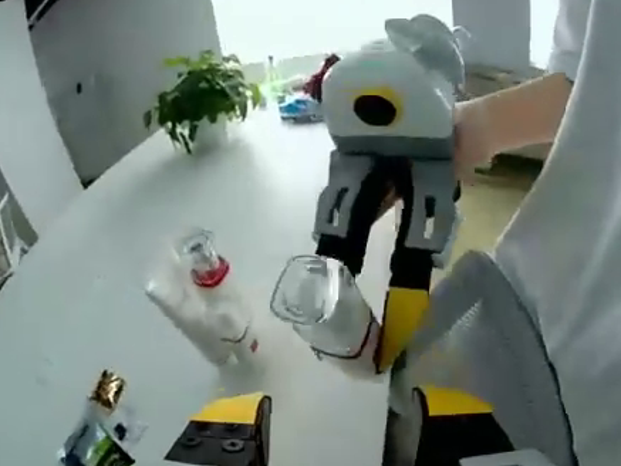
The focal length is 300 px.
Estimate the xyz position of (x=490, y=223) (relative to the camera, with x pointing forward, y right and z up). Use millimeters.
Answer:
(1566, 1073, 71)

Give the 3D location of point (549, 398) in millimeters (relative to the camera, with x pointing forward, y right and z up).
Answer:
(136, 167, -113)

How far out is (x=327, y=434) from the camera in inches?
10.75

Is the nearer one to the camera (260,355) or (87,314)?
(260,355)

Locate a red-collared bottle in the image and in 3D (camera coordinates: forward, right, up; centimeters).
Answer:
[203, 263], at (29.8, -11.1, -3.0)

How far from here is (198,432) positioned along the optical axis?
70 mm

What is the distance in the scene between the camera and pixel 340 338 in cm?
11.7

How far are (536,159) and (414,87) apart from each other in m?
2.67

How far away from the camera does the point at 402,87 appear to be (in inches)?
5.18

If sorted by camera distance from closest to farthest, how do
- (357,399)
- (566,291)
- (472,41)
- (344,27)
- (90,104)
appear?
1. (566,291)
2. (357,399)
3. (472,41)
4. (344,27)
5. (90,104)

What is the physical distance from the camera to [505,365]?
0.20 m

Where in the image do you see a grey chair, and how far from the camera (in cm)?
(493,340), 21.6 cm

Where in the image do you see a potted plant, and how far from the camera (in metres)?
[199, 93], 0.817 metres

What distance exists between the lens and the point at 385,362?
14.1 cm

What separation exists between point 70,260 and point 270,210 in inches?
22.71

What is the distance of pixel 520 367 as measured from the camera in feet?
0.57

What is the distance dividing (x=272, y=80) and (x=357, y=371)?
159.3cm

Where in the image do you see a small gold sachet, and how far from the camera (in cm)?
(107, 387), 33.6 cm

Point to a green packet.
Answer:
[95, 449]

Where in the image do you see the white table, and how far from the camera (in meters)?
(74, 326), 0.440 meters

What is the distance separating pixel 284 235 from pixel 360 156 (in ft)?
1.21

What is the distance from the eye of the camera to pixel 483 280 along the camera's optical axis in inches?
9.19

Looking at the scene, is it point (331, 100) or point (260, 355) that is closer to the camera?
point (331, 100)
